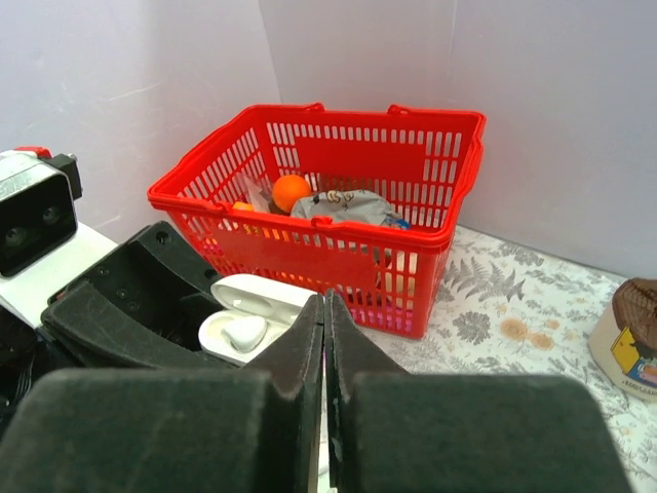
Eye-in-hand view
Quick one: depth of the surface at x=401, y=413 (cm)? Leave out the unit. 3.2
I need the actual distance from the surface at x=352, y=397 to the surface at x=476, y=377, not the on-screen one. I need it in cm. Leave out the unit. 1.3
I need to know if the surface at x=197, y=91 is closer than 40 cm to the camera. no
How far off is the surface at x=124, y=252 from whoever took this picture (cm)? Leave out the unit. 20.9
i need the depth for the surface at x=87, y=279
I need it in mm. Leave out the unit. 191
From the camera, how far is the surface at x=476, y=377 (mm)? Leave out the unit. 33
